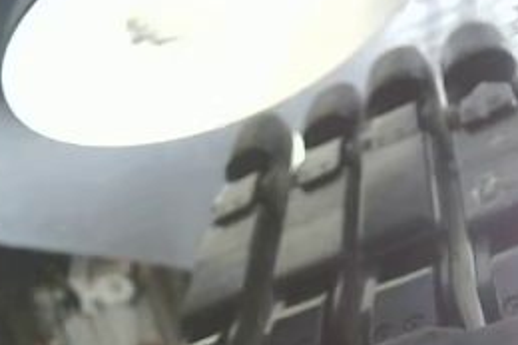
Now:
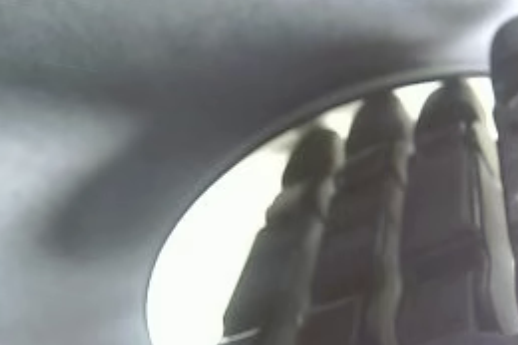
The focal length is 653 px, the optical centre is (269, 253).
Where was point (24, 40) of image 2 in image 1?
out of view
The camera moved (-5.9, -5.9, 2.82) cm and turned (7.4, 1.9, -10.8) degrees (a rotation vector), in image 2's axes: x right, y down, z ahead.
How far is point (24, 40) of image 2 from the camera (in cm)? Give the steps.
Match in image 1: out of view, so can't triangulate
Depth by eye ≈ 14.0 cm
